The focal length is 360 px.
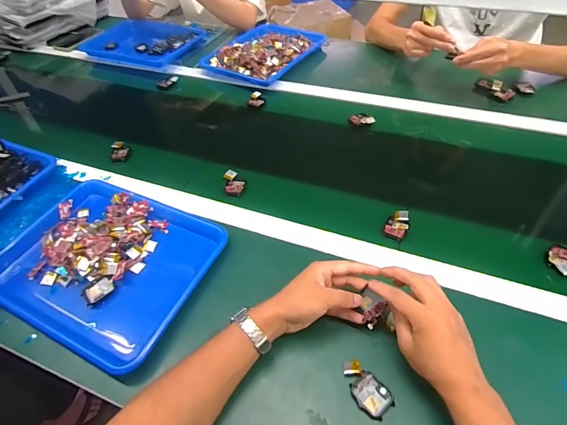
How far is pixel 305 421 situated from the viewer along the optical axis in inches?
16.90

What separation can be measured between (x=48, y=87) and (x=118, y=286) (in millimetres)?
1004

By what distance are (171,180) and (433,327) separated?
0.51 meters

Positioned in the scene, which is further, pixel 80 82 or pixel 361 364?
pixel 80 82

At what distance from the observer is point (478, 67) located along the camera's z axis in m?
0.76

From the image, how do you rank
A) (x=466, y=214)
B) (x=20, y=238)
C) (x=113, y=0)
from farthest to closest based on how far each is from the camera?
(x=113, y=0) > (x=466, y=214) > (x=20, y=238)

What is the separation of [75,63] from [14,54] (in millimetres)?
170

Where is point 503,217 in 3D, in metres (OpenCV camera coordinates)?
(0.642, 0.012, 1.059)

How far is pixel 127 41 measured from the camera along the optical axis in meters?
1.14

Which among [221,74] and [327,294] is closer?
[327,294]

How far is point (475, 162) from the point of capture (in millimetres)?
1057

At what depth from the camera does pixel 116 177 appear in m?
0.72

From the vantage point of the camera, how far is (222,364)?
0.42 metres

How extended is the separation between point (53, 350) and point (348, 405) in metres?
0.41

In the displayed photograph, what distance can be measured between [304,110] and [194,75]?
33.8 cm

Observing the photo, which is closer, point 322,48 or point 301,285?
point 301,285

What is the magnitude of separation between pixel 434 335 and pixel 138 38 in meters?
1.22

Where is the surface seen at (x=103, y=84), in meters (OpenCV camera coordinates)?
(-0.690, -0.495, 1.370)

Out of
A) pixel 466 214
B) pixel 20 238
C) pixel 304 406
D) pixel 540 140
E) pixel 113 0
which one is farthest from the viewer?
pixel 113 0

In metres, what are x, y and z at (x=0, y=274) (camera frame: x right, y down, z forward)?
(-0.443, 0.095, 0.574)

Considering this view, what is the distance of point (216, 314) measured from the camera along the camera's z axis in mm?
542

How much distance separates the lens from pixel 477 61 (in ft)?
2.46

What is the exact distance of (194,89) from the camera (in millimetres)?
1023
